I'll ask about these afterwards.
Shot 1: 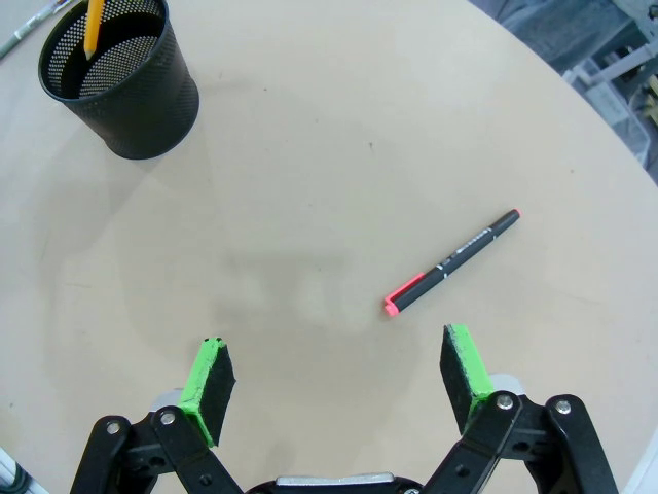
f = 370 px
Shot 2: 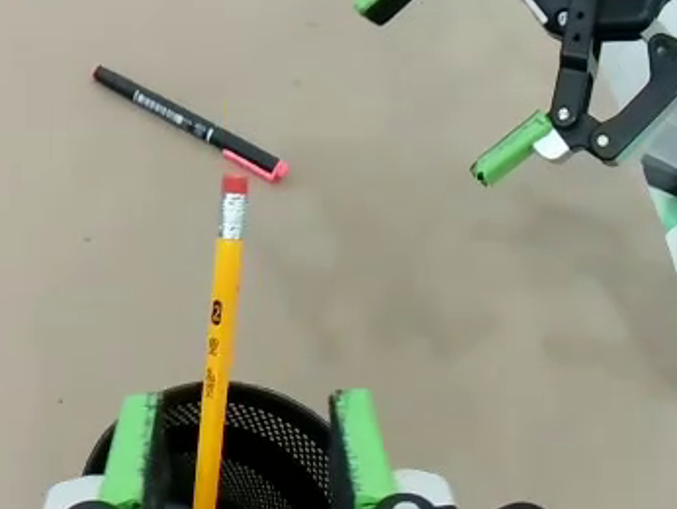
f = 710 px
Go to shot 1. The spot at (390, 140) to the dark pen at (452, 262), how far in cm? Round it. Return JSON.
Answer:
{"answer_cm": 10}
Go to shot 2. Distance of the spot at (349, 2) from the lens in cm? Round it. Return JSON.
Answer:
{"answer_cm": 53}
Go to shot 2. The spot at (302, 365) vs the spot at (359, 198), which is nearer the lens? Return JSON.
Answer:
{"answer": "spot at (302, 365)"}
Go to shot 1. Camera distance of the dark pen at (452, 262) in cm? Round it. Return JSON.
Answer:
{"answer_cm": 25}
